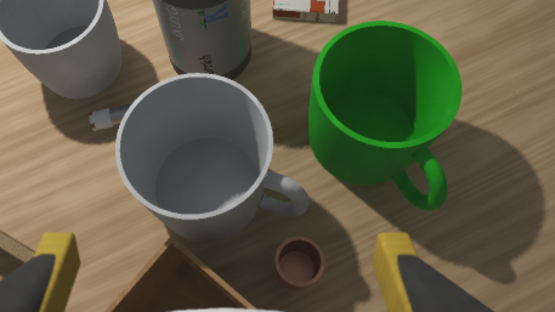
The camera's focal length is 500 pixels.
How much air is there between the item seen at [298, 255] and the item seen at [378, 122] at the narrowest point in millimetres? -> 54
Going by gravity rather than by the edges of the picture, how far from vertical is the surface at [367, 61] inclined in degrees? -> 3
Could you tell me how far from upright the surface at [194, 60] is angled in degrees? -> 0
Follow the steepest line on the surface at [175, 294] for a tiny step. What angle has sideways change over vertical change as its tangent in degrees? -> 90
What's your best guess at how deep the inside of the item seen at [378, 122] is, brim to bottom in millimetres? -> 76
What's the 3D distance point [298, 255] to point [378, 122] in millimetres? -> 117
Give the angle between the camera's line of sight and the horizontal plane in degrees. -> 68
